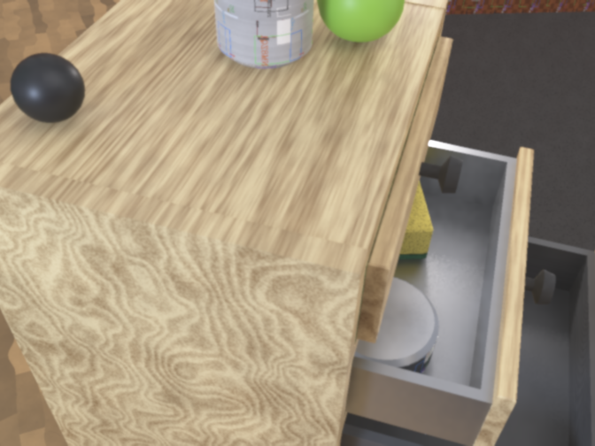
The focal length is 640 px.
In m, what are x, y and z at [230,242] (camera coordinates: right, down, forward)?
(-0.033, 0.010, 0.321)

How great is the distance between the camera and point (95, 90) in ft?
1.356

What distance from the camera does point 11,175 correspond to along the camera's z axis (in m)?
0.353

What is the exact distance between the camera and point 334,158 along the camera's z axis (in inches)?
14.60

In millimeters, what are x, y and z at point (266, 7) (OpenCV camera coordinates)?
(-19, -135, 400)

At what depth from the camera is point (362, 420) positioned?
1.787 feet

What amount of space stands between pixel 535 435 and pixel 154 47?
1.436ft

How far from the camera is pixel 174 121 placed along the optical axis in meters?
0.392

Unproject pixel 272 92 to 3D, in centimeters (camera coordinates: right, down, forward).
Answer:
(-1.6, -8.5, 41.8)

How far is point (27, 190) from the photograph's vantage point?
0.345 metres

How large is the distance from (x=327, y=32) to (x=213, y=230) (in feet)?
0.719

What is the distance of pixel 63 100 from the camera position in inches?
14.42

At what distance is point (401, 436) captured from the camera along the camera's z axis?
535mm

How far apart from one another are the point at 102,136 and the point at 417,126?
0.661 feet

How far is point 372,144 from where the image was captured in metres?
0.381
